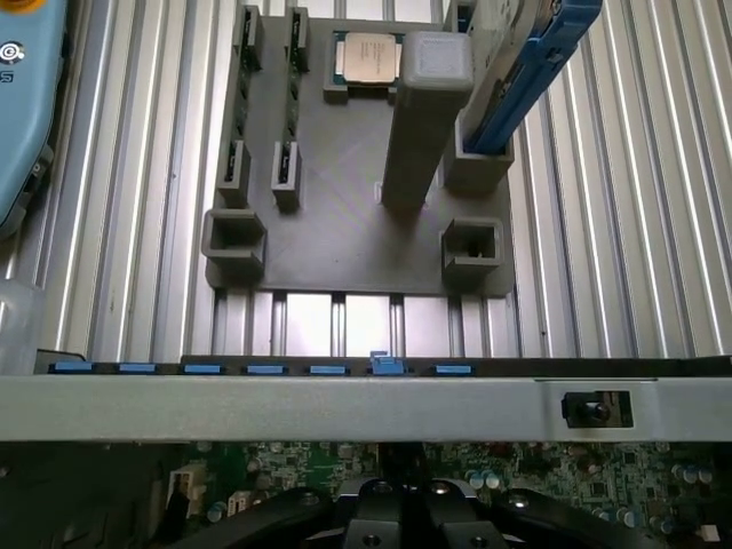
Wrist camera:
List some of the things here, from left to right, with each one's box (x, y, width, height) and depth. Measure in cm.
- silver metal server chassis: [0, 0, 732, 441]; 33.8 cm
- green circuit board: [186, 443, 539, 96]; 26.0 cm
- cpu processor chip: [336, 32, 64, 53]; 32.7 cm
- blue hard drive caddy: [464, 0, 139, 154]; 20.2 cm

